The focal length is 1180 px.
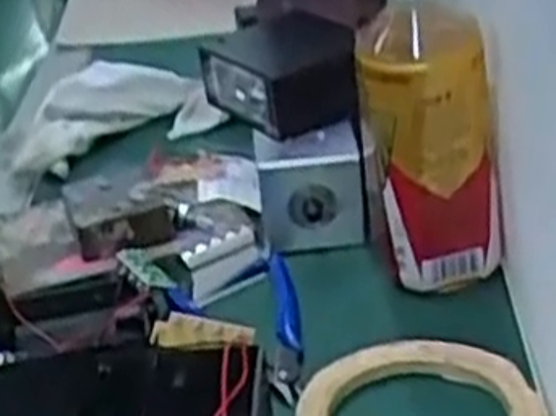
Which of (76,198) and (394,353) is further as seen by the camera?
(76,198)

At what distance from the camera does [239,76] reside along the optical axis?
30.03 inches

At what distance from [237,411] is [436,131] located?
17.8cm

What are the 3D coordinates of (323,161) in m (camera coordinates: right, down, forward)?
(0.027, -0.028, 0.698)

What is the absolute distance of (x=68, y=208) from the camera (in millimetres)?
738

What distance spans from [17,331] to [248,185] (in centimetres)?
21.0

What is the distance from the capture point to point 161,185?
2.514ft

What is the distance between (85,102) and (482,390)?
0.437 m

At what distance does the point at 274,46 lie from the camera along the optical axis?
0.871m

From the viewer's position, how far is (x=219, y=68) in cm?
77.1

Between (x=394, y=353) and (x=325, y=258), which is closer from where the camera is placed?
(x=394, y=353)

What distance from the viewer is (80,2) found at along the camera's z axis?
1.330 metres

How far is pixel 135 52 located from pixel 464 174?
0.467 metres

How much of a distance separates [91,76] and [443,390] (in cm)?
43.3

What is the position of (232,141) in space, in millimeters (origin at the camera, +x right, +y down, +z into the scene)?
(-30, -44, 790)

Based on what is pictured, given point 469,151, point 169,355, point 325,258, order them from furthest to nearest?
point 325,258 > point 469,151 > point 169,355

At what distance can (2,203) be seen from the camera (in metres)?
0.805

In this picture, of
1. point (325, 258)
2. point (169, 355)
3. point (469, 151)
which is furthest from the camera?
point (325, 258)

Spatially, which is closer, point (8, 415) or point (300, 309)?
point (8, 415)

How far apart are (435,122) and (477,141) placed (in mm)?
40

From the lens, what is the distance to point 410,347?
1.939ft

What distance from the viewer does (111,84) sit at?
90.1 centimetres

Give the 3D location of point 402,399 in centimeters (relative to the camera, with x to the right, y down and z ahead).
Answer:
(6.1, 9.4, 57.9)
